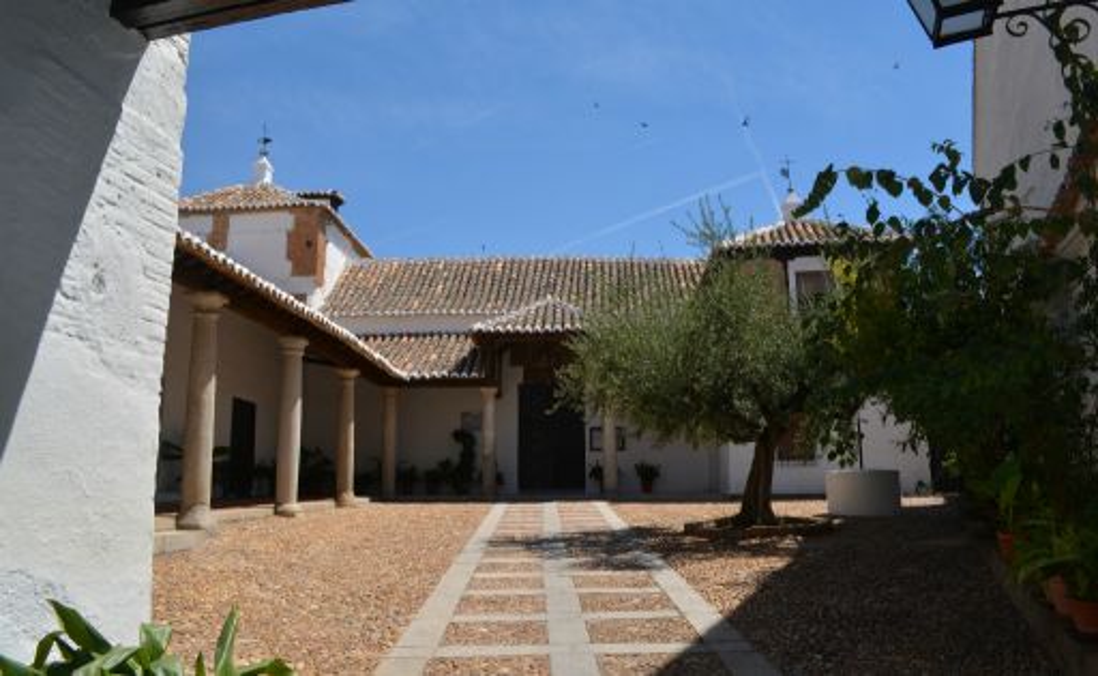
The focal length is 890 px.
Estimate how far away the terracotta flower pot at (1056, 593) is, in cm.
402.0
